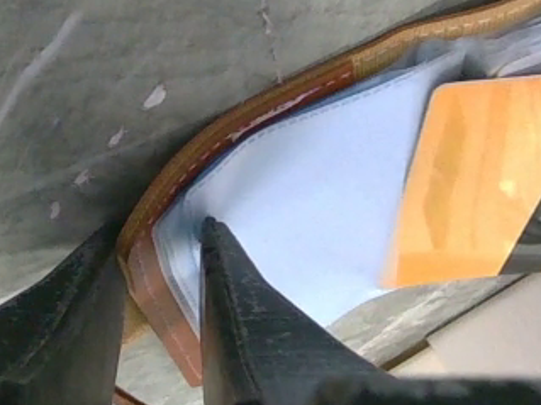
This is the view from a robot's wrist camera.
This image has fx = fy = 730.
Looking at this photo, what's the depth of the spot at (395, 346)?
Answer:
28.3 centimeters.
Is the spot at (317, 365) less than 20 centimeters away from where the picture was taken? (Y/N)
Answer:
Y.
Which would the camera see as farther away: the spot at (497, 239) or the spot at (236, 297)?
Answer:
The spot at (497, 239).
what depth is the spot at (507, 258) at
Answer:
20.8 centimeters.
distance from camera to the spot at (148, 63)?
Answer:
11.7 centimeters.
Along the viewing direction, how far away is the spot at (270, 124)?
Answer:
13.9 centimeters.
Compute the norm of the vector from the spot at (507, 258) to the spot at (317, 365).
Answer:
14.2 centimeters.
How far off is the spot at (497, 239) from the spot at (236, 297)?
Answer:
11.6 centimeters.
